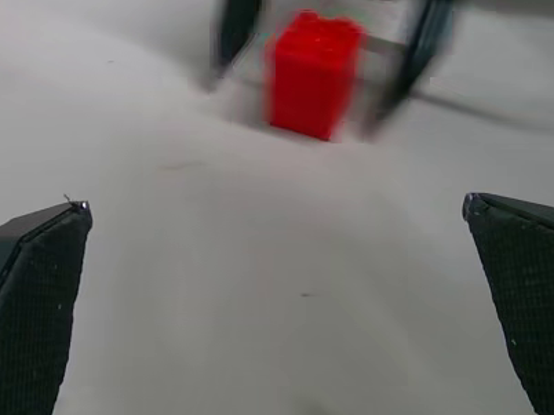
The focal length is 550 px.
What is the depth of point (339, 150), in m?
0.238
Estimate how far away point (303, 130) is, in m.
0.239
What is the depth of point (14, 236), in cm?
7.6
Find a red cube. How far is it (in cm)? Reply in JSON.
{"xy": [312, 59], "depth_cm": 21.1}
